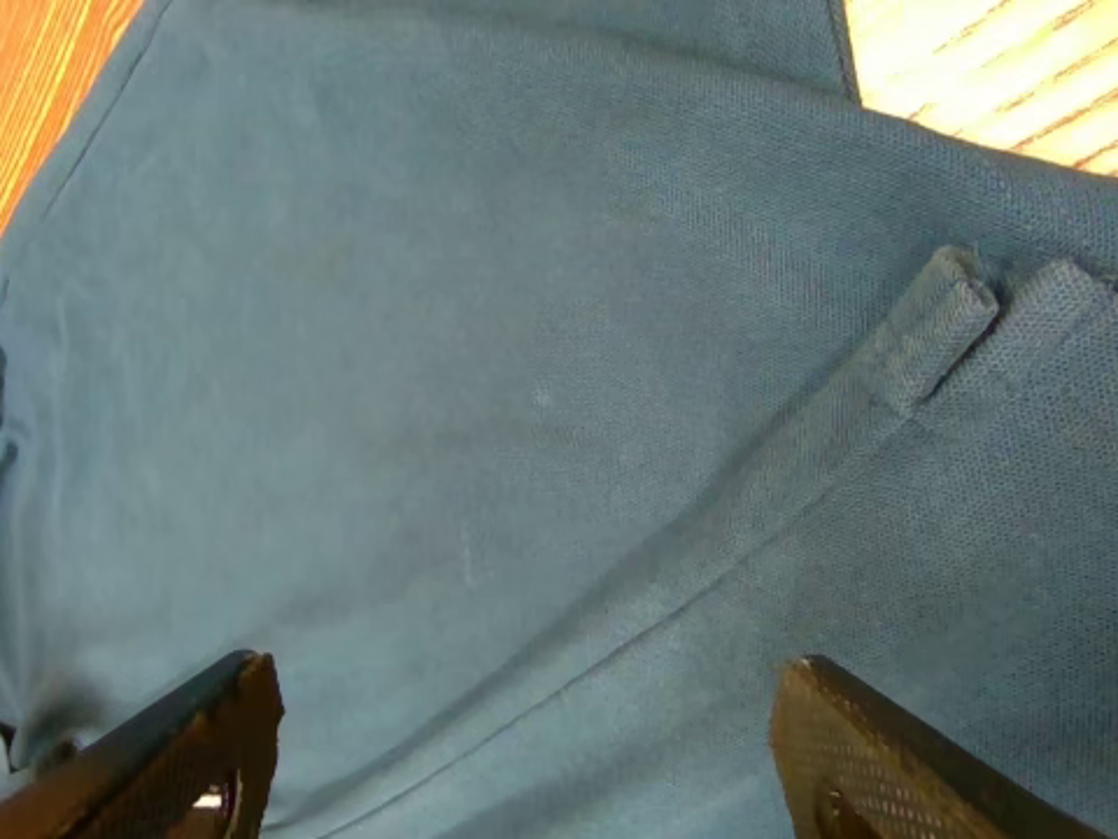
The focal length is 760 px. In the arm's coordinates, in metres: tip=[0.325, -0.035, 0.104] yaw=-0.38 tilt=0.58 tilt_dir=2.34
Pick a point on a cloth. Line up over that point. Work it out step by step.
Cloth: pixel (522, 374)
Spot straight below the gripper: (758, 479)
Error right in the image ≈ -0.071 m
Error up in the image ≈ 0.020 m
Image right, in the arm's axes = (cos(yaw), sin(yaw)) = (cos(-0.38), sin(-0.38)) = (0.929, -0.371)
Image up, in the arm's axes = (-sin(yaw), cos(yaw)) = (0.371, 0.929)
Move = error right × image right + error up × image up = -0.071 × (0.929, -0.371) + 0.020 × (0.371, 0.929) = (-0.059, 0.045) m
Goal = tip + move = (0.325, -0.035) + (-0.059, 0.045) = (0.266, 0.010) m
Distance to move = √((-0.059)² + 0.045²) = 0.074 m
Lined up before moving (within 0.02 m)? 0.074 ≥ 0.02, so no
